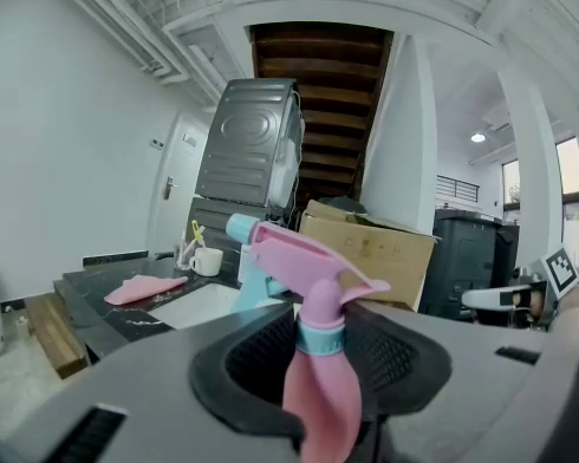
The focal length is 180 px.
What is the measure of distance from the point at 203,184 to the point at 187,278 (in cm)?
68.3

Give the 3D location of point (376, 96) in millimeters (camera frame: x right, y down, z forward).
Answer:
(825, -1363, 1359)

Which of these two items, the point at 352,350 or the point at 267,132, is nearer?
the point at 352,350

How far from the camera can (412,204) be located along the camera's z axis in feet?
2.742

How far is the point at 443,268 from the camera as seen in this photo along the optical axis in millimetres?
844

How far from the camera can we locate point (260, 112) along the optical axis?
3.164 ft

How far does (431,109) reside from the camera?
2.361 feet

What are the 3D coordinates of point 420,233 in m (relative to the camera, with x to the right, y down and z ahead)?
(0.500, 0.013, 0.575)

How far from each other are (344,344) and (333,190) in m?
2.836

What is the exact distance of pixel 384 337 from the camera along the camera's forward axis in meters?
0.064

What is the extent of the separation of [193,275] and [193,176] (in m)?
2.851

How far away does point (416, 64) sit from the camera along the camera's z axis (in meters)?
0.740

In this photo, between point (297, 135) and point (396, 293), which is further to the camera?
point (297, 135)

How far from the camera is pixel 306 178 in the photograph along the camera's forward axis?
2.652 metres

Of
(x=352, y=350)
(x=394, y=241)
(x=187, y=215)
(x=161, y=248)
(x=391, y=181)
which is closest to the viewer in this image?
(x=352, y=350)

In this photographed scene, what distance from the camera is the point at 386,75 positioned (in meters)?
1.383

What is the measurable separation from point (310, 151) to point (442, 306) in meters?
2.282
